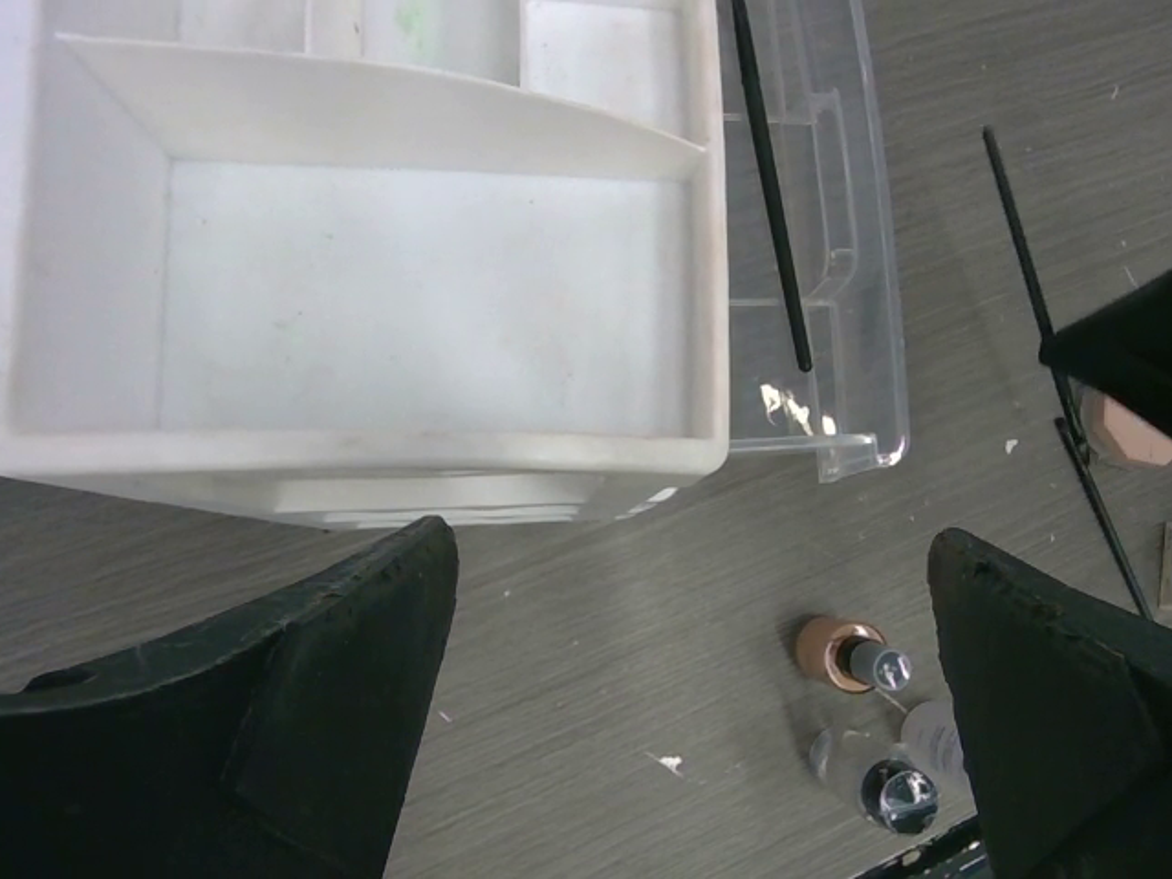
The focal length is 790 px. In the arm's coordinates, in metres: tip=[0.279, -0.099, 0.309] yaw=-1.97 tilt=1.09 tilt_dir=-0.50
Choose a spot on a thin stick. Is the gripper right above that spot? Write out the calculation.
Thin stick: pixel (751, 65)
Spot straight below the gripper: (593, 585)
Error right in the picture ≈ 0.052 m
Error up in the picture ≈ 0.216 m
Picture right, in the arm's axes = (cos(yaw), sin(yaw)) = (cos(-1.97), sin(-1.97)) = (-0.389, -0.921)
Picture up, in the arm's axes = (-sin(yaw), cos(yaw)) = (0.921, -0.389)
Move = error right × picture right + error up × picture up = 0.052 × (-0.389, -0.921) + 0.216 × (0.921, -0.389) = (0.179, -0.132) m
Goal = tip + move = (0.279, -0.099) + (0.179, -0.132) = (0.458, -0.231) m
Distance to move = √(0.179² + (-0.132)²) = 0.222 m
Lined up (within 0.02 m)? 0.222 ≥ 0.02, so no
